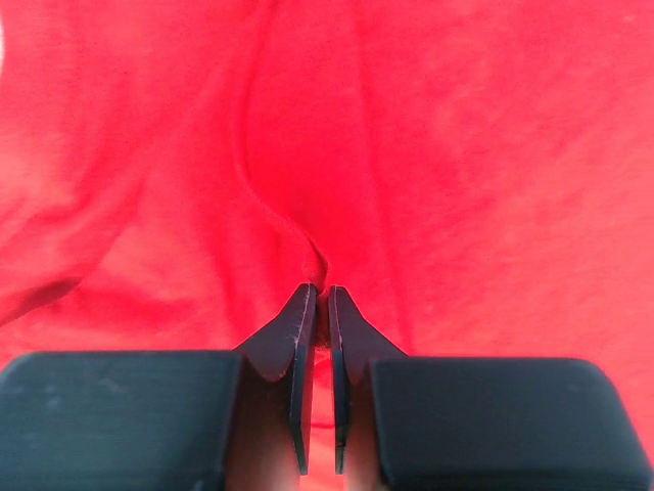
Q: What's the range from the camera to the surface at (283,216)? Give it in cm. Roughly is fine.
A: ~16 cm
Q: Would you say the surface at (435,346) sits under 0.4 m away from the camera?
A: Yes
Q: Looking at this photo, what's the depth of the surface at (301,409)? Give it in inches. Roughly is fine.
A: ~3 in
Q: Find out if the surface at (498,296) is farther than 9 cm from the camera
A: Yes
